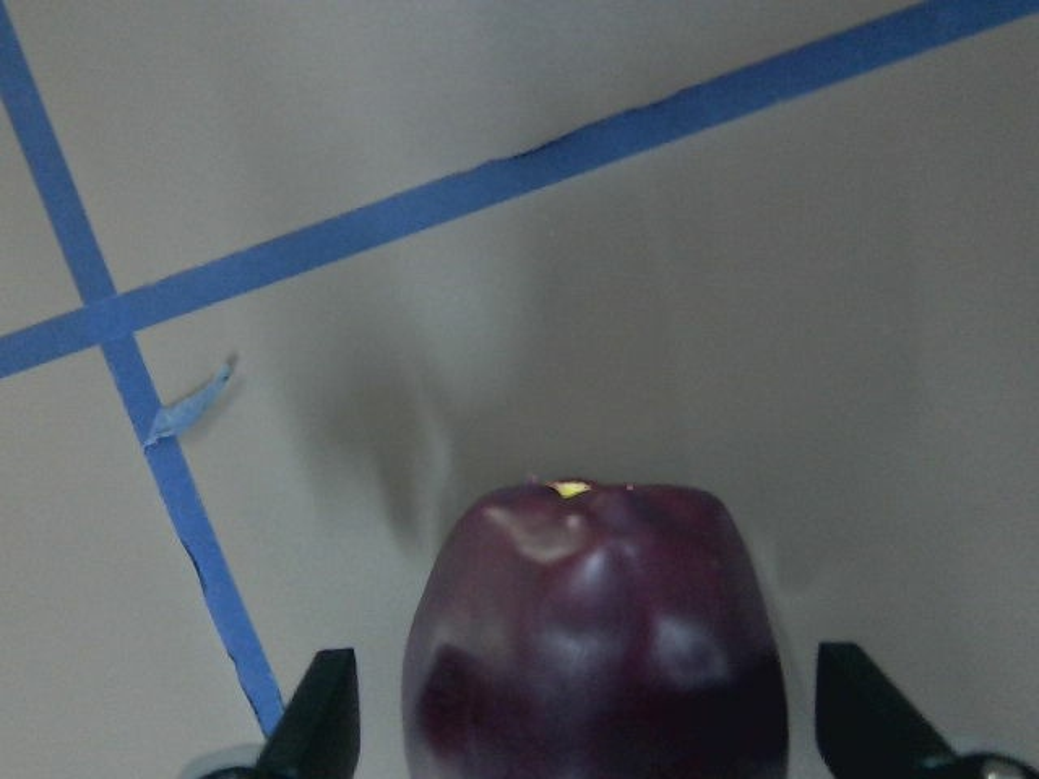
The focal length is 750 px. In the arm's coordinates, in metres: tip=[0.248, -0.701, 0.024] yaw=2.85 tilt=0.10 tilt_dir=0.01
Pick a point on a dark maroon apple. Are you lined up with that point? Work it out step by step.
Dark maroon apple: pixel (593, 633)
Where the gripper would land: (582, 662)
Offset right in the picture: about 0.003 m
Offset up in the picture: about 0.014 m
Picture right, in the arm's axes = (cos(yaw), sin(yaw)) = (cos(2.85), sin(2.85)) = (-0.958, 0.287)
Picture up, in the arm's axes = (-sin(yaw), cos(yaw)) = (-0.287, -0.958)
Move = offset right * picture right + offset up * picture up = 0.003 * (-0.958, 0.287) + 0.014 * (-0.287, -0.958) = (-0.007, -0.013) m
Goal = tip + move = (0.248, -0.701) + (-0.007, -0.013) = (0.241, -0.714) m
Length of the move = sqrt((-0.007)^2 + (-0.013)^2) = 0.015 m
Lined up (within 0.02 m)? 0.015 < 0.02, so yes
